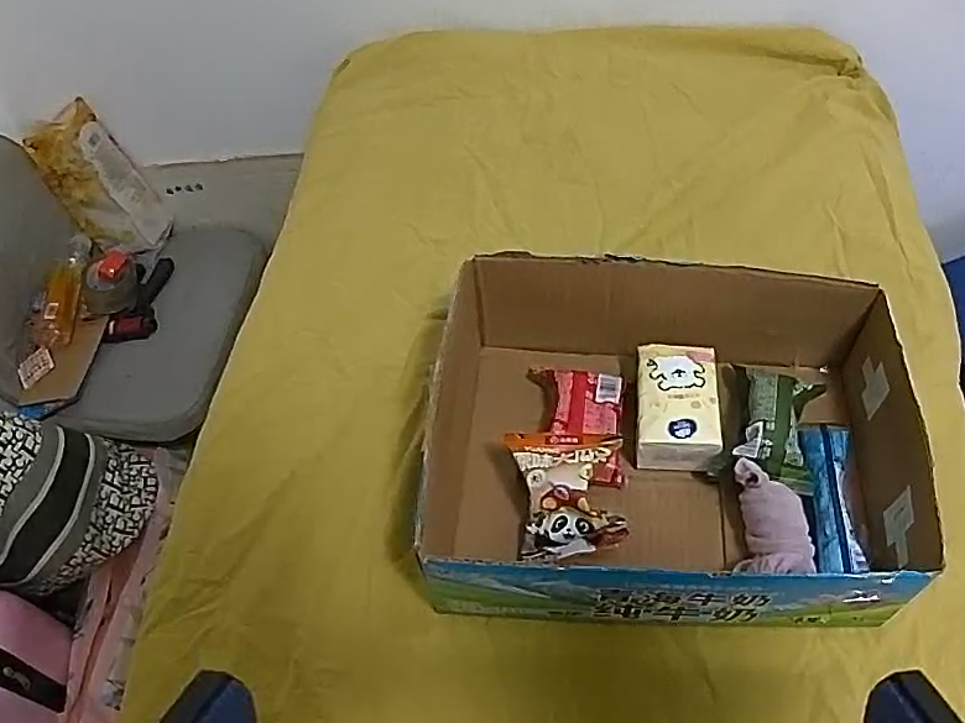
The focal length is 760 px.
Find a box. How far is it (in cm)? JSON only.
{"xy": [902, 422], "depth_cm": 49.0}
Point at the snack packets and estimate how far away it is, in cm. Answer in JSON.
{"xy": [570, 482], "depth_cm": 48.8}
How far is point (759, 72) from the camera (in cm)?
78.5
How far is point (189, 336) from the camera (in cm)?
100.3
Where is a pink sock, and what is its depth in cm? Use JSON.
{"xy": [771, 525], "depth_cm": 49.2}
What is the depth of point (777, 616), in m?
0.471
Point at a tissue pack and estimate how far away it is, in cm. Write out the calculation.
Position in the image: (677, 408)
Edges: (679, 471), (681, 344)
Size in pixels = sqrt((681 - 679)**2 + (471 - 344)**2) = 127 px
Real size ~ 9.6 cm
Depth = focal length * real size / size in pixels = 760 * 9.6 / 127 = 57.4 cm
